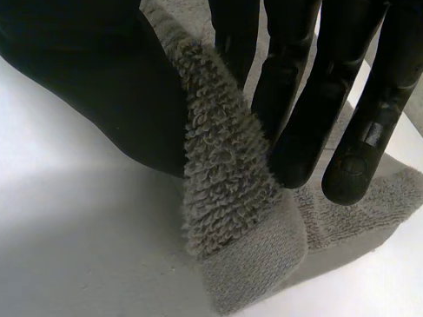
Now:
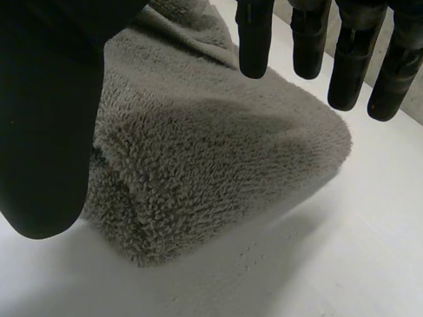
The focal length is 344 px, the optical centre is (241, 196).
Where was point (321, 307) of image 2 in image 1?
out of view
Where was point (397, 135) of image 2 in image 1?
[397, 155]
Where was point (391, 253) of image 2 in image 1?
[335, 278]
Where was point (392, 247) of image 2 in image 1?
[338, 272]
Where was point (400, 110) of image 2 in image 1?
[413, 127]
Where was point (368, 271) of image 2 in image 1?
[303, 292]
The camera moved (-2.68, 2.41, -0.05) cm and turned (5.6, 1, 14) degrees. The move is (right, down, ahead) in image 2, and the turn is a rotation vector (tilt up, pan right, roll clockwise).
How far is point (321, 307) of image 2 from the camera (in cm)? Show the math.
Match in image 1: out of view, so can't triangulate
Depth ≈ 16.8 cm
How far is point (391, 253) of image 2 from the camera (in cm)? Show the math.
Match in image 1: (335, 278)
Lens distortion: small
With the camera's turn undone = (335, 278) rotated by (-5.6, -1, -14) degrees = (352, 288)
Shift in x = 352 - 391 = -39 px
Pixels from centre = 352 - 241 = 111 px
Depth = (focal length × move right - pixels from centre × move ahead) / shift = (344 × (-2.68) - 111 × (-0.05)) / (-39) = (-921.92 - (-5.55)) / (-39) = -916.37 / (-39) = 23.5 cm
